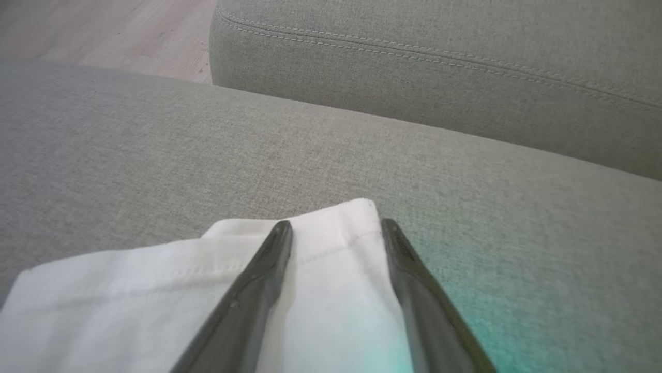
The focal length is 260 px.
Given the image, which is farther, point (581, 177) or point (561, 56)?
point (561, 56)

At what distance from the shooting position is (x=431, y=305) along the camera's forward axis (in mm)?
70

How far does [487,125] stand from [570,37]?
0.090 m

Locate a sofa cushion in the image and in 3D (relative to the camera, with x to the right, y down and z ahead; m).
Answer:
[440,67], at (0.095, -0.122, 0.219)

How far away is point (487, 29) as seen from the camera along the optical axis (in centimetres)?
20.7

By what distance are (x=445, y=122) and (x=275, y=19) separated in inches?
7.59

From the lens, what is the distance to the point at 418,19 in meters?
0.217

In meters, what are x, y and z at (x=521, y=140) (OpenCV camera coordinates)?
(0.178, -0.063, 0.234)

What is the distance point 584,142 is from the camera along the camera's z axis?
219mm

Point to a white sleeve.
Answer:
(331, 269)

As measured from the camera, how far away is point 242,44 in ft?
0.852

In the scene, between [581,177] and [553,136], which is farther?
[553,136]

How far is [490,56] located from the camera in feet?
0.681

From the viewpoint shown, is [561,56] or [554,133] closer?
[561,56]

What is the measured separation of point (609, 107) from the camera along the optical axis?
199 millimetres

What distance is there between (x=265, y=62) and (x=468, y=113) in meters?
0.206

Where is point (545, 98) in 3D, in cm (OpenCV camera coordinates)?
(18.1, -9.3, 20.9)

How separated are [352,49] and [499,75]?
0.421 ft

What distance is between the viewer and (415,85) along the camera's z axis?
232 mm
